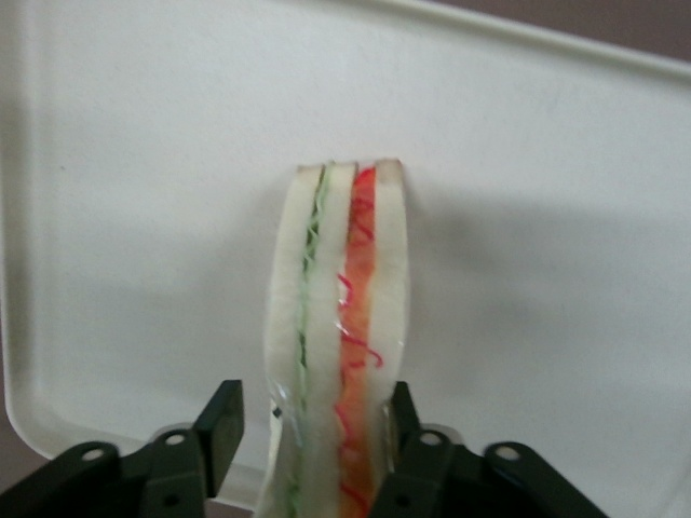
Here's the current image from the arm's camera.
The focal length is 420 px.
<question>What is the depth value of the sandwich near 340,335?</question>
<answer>138 millimeters.</answer>
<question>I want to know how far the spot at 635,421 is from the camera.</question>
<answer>Looks like 211 millimeters.</answer>
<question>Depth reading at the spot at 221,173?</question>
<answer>The spot at 221,173 sits about 189 millimeters away.</answer>
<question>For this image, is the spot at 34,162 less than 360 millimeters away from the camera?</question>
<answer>yes</answer>
